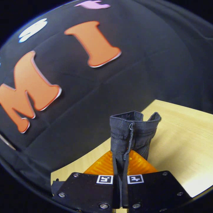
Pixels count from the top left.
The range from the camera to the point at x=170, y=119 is 22.9 centimeters.
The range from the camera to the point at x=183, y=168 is 9.4 centimeters.
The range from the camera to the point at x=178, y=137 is 16.5 centimeters.
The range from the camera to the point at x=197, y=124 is 14.8 centimeters.
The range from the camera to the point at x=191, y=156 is 10.3 centimeters.
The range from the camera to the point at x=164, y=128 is 22.0 centimeters.
